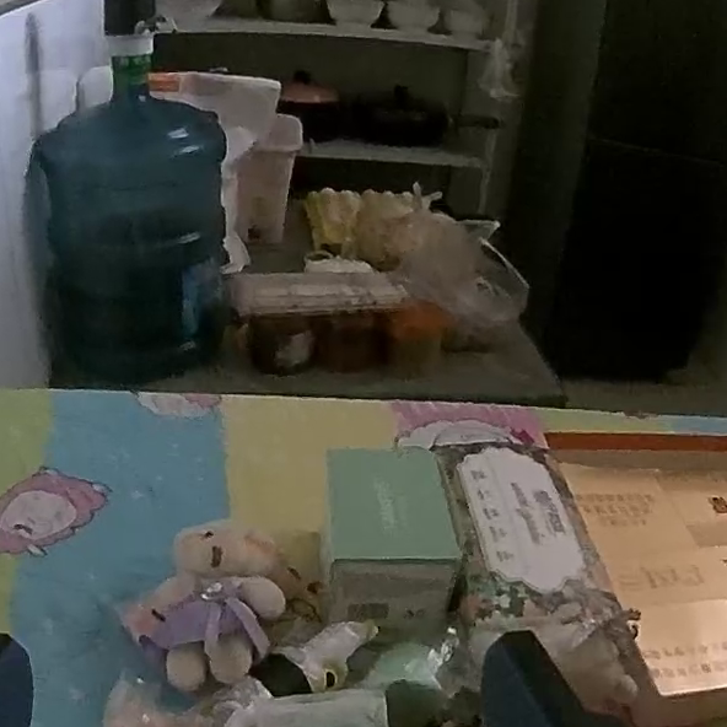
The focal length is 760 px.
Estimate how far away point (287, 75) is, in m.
1.983
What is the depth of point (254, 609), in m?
0.362
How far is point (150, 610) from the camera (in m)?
0.391
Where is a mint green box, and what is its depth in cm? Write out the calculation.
Location: (387, 529)
Edge pixels: (323, 541), (455, 538)
Size in pixels = sqrt((455 - 323)**2 + (541 - 538)**2) = 132 px
True size ~ 6.7 cm
Depth = focal length * true size / size in pixels = 760 * 6.7 / 132 = 38.6 cm
